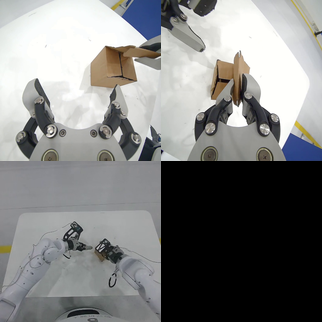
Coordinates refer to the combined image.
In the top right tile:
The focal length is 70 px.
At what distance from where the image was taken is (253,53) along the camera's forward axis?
0.947ft

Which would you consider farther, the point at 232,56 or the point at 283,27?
the point at 283,27

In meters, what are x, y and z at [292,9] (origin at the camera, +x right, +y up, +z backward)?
(1.248, 1.711, -1.546)

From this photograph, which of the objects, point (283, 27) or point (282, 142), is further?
point (283, 27)

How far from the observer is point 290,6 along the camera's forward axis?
1.530 metres

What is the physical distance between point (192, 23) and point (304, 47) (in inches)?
85.85

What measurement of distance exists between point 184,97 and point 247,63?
0.223 meters

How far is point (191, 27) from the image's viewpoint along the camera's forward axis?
0.209m

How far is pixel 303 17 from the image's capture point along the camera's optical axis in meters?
1.729

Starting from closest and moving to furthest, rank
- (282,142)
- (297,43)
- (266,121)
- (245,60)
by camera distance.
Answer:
1. (266,121)
2. (245,60)
3. (282,142)
4. (297,43)

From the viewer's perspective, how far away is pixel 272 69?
32.2cm

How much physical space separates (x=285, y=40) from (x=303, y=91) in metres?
1.348

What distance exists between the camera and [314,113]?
1.667m

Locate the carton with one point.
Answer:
(220, 79)

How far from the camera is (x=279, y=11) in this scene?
133.3 cm

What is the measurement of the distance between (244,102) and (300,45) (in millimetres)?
2103

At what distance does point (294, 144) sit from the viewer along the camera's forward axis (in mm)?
691

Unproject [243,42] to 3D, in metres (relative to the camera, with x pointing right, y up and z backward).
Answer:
(0.006, 0.148, -0.274)
